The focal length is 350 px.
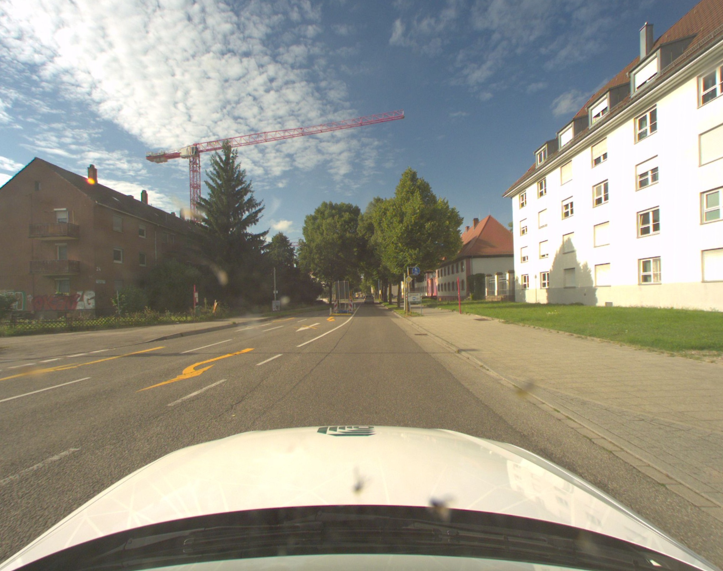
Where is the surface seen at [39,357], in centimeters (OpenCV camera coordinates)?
(-944, 209, 951)

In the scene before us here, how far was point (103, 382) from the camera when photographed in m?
6.32

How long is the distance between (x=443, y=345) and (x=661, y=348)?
17.0 ft

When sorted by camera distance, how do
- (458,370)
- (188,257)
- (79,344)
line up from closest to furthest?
(458,370) → (79,344) → (188,257)

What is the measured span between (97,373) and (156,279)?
26167 millimetres

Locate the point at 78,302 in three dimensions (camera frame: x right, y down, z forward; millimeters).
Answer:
(-22436, 1308, 26005)

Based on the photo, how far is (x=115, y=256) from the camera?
3095cm

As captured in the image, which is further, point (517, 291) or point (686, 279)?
point (517, 291)

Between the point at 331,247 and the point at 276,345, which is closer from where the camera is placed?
the point at 276,345

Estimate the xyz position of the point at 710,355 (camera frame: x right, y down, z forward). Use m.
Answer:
(7.11, 1.43, 7.50)

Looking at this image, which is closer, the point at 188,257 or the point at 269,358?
the point at 269,358

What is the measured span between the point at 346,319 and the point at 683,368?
60.0 ft

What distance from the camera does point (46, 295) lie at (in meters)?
26.1

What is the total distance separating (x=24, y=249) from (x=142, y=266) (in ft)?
28.1

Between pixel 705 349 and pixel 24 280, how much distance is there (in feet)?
128

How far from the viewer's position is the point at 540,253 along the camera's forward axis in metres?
32.6

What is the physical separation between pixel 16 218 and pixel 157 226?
34.7ft

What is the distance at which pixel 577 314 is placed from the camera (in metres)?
17.2

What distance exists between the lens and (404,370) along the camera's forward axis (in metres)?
7.29

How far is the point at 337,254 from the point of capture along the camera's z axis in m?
55.2

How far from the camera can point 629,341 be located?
9364 mm

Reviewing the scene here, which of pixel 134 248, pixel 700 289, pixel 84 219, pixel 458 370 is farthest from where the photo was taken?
pixel 134 248

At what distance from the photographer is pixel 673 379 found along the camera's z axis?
237 inches
